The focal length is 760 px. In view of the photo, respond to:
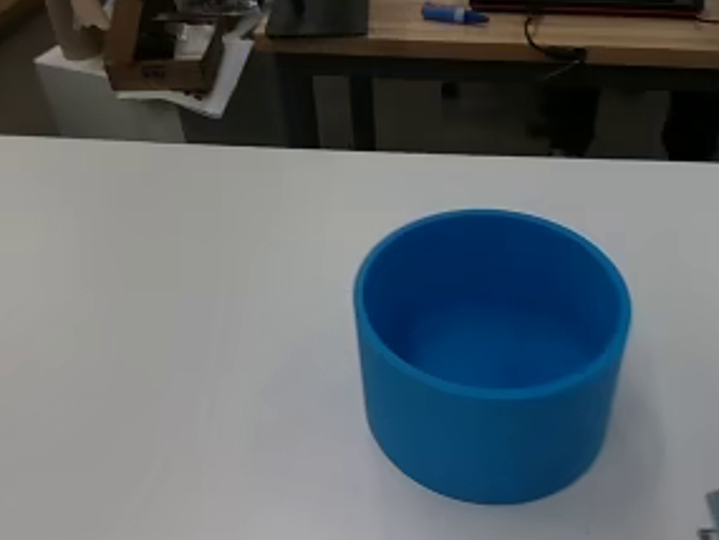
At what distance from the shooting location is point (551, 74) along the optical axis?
3.963ft

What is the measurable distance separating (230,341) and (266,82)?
1315mm

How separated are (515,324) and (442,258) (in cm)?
7.7

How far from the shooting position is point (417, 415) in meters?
0.439

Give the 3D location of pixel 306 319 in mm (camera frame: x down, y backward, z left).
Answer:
(39, -601, 42)

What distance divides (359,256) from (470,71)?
0.685 meters

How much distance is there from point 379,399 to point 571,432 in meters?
0.112

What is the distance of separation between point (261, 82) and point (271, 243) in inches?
46.99

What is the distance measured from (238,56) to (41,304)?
3.878 feet

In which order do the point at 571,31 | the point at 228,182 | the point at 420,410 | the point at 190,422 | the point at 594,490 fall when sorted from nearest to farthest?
the point at 420,410 → the point at 594,490 → the point at 190,422 → the point at 228,182 → the point at 571,31

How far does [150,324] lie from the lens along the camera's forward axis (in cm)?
60.6

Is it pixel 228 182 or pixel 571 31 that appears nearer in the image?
pixel 228 182

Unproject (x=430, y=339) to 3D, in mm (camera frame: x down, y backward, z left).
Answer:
(51, -565, -52)

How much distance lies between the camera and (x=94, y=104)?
1664mm

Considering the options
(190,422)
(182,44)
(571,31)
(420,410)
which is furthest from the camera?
(182,44)

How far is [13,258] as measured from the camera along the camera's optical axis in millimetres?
677

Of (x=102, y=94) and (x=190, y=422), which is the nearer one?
(x=190, y=422)

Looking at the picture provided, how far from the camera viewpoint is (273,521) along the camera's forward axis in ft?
1.552

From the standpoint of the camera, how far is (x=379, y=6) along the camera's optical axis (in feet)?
4.351

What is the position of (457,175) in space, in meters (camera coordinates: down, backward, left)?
(-0.090, -0.730, -0.093)

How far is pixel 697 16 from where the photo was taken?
1.224 m

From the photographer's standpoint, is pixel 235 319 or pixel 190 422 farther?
pixel 235 319

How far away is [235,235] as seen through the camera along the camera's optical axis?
683 mm
